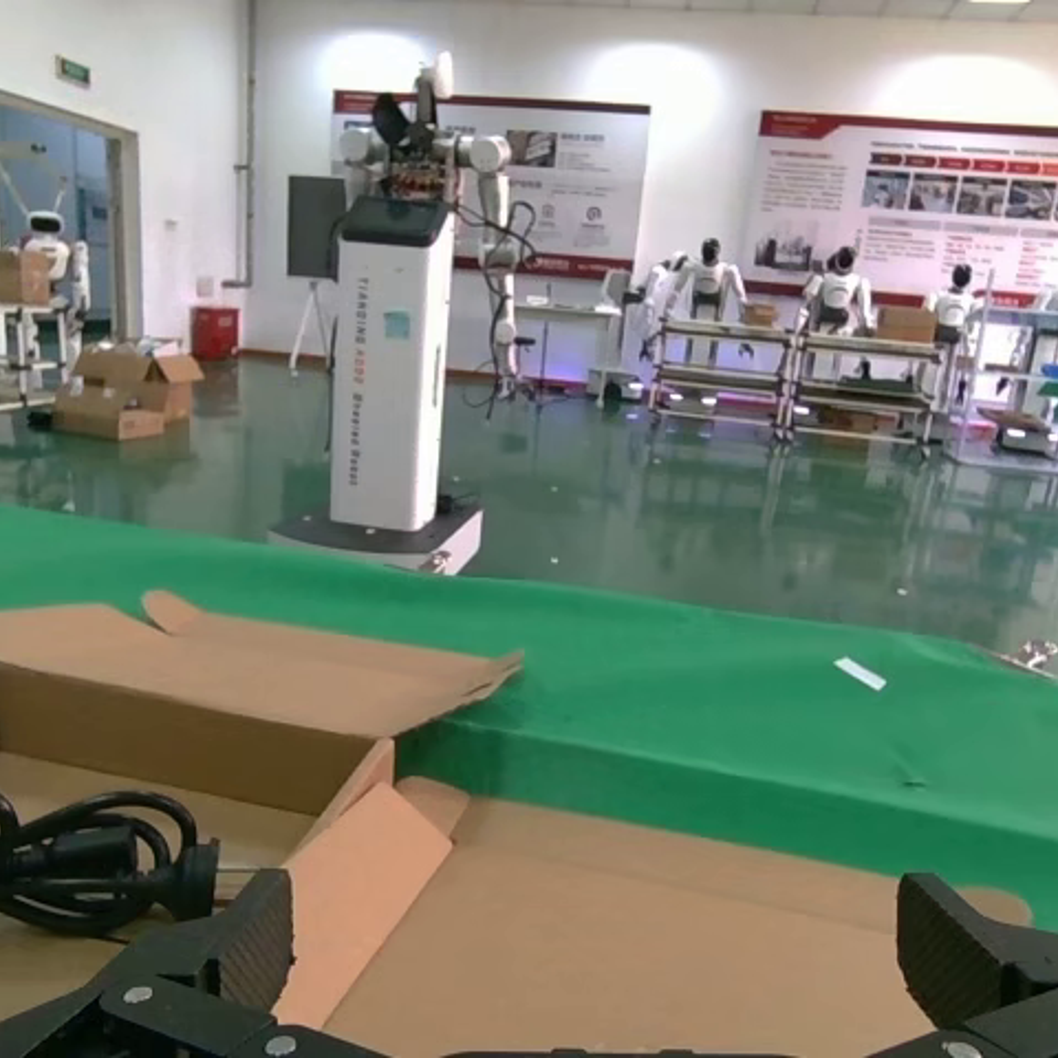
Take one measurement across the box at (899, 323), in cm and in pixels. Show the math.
Real span ≈ 36.3 cm
Endpoints: (879, 321), (936, 328)
Span in pixels = √((936 - 879)² + (328 - 321)²) = 57 px
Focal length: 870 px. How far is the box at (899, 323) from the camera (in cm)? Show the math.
Depth = focal length · real span / span in pixels = 870 · 36.3 / 57 = 554.1 cm
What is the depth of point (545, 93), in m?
6.08
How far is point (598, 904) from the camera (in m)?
0.40
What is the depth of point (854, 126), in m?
5.83
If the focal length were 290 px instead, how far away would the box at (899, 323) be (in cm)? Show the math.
Depth = focal length · real span / span in pixels = 290 · 36.3 / 57 = 184.7 cm
